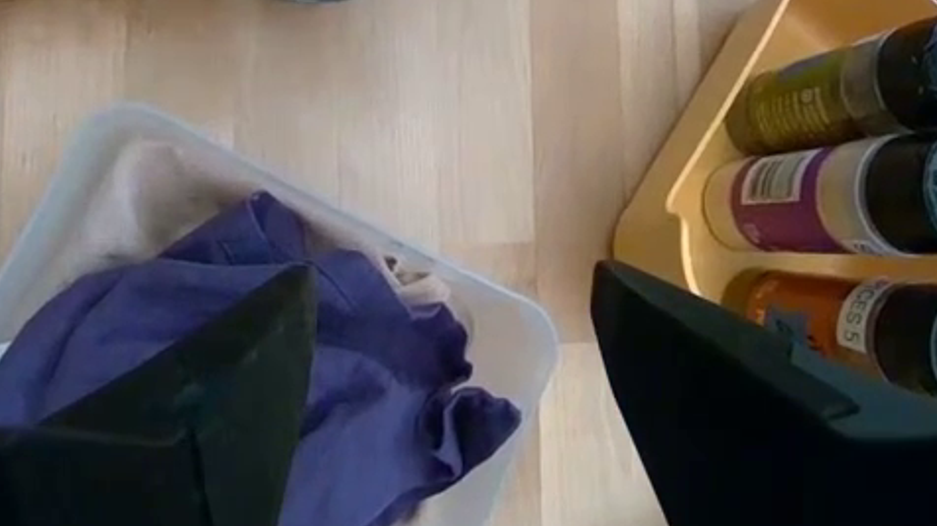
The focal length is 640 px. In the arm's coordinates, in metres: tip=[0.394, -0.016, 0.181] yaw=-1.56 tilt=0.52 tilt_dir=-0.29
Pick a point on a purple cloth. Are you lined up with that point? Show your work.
Purple cloth: at (371, 359)
Going straight down, the gripper lands at: (363, 283)
Gap right in the image ≈ 0.004 m
Gap up in the image ≈ -0.027 m
Image right, in the arm's axes = (cos(yaw), sin(yaw)) = (cos(-1.56), sin(-1.56)) = (0.011, -1.000)
Image up, in the arm's axes = (-sin(yaw), cos(yaw)) = (1.000, 0.011)
Move = gap right · image right + gap up · image up = 0.004 · (0.011, -1.000) + (-0.027) · (1.000, 0.011) = (-0.027, -0.004) m
New position = tip + move = (0.394, -0.016) + (-0.027, -0.004) = (0.367, -0.020) m
Distance to move = √((-0.027)² + (-0.004)²) = 0.027 m
Lined up (within 0.02 m)? 0.027 ≥ 0.02, so no
